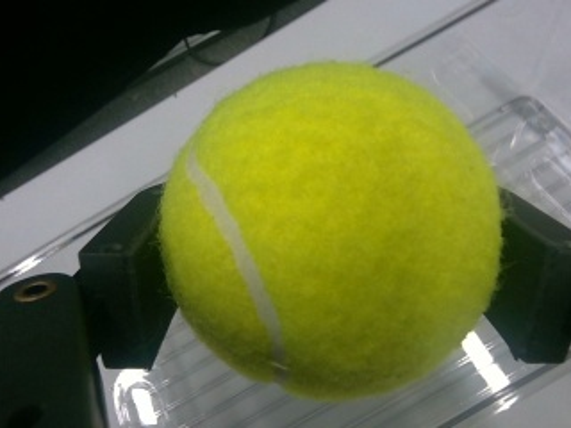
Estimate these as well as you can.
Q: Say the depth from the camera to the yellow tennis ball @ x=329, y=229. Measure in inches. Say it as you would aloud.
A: two inches
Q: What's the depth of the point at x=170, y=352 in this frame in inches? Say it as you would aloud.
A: seven inches
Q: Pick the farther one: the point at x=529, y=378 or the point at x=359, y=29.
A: the point at x=359, y=29
